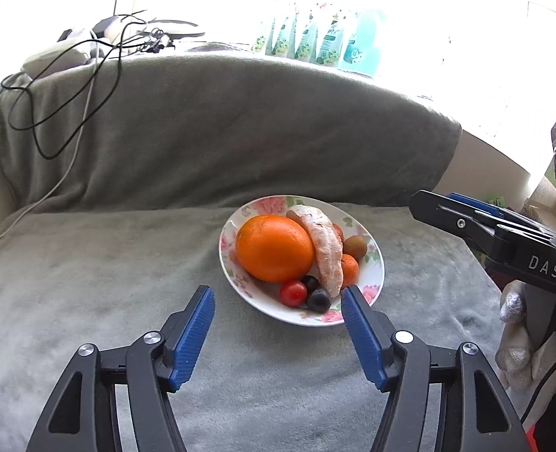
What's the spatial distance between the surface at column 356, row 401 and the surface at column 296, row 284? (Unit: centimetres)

12 centimetres

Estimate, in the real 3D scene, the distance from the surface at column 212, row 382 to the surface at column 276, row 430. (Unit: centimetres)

6 centimetres

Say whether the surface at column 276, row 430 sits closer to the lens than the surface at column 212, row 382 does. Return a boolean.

true

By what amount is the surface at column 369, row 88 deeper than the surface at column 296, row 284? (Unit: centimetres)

7 centimetres

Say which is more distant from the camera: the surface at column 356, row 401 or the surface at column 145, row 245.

the surface at column 145, row 245

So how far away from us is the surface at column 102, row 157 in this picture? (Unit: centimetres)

25 centimetres

